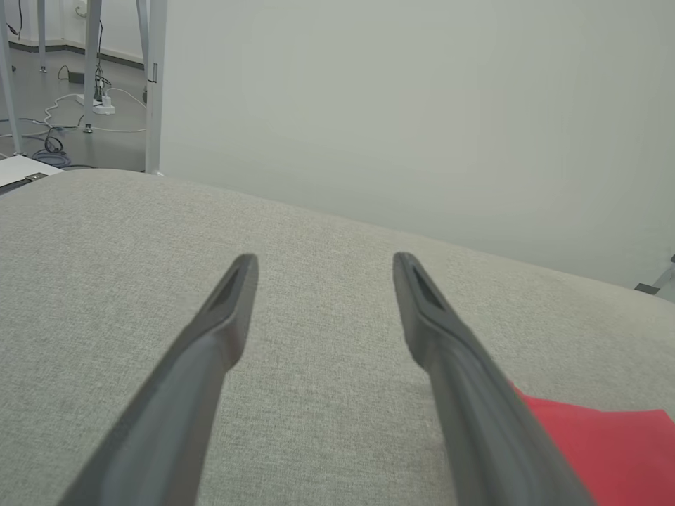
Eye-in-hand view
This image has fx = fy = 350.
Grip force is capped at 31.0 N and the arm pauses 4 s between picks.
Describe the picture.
Two gripper fingers reach over a grey fabric-covered surface with a piece of red material at the lower right, a pale panel behind, and cables on the floor in the background.

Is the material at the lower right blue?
No, it's red.

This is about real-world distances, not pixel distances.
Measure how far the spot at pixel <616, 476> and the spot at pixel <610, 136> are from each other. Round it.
25in.

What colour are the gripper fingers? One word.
Grey

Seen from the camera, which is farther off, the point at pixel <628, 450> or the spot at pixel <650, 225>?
The spot at pixel <650, 225>.

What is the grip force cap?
The grip force is capped at 31.0 N.

